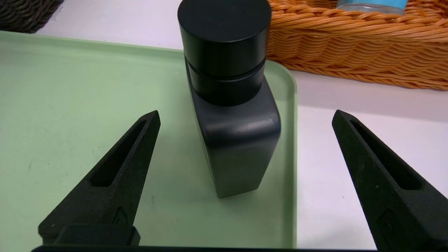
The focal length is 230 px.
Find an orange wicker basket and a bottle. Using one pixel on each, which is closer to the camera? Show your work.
Orange wicker basket: pixel (378, 47), depth ≈ 18.4 cm
Bottle: pixel (224, 25), depth ≈ 7.4 cm
Depths: 7.4 < 18.4
Closer: bottle
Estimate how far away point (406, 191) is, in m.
0.071
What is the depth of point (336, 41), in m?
0.184
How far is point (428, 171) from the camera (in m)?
0.193
